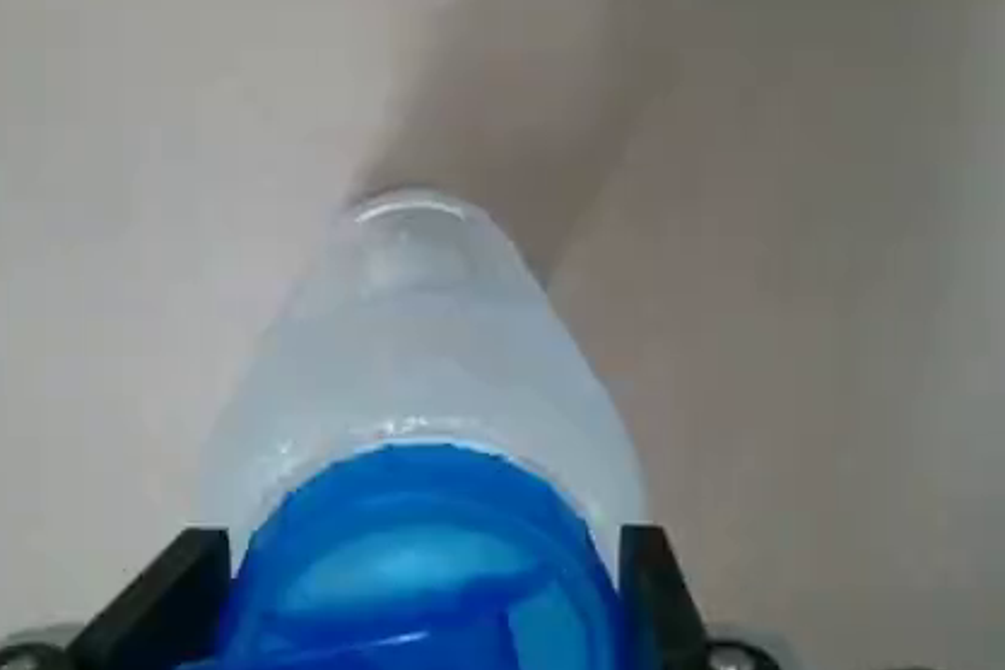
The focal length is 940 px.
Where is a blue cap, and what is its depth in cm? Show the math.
Location: (413, 661)
Opposite edges: (218, 631), (618, 631)
Apparent size = 618 - 218 = 400 px
Physical size ~ 5.7 cm
Distance from the camera = focal length * physical size / apparent size = 940 * 5.7 / 400 = 13.4 cm
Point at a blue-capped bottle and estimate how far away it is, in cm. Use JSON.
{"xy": [425, 475], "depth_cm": 13.8}
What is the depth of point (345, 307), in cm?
22.0
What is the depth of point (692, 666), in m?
0.103
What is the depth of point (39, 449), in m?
0.405
